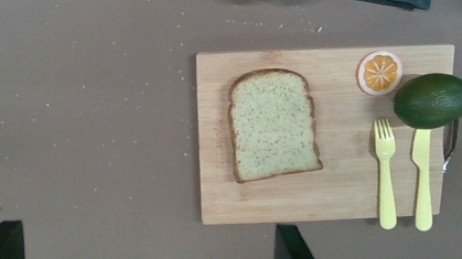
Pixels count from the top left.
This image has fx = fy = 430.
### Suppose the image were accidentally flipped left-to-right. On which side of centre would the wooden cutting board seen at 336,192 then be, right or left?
Left

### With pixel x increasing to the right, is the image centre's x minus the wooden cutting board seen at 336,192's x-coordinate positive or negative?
Negative

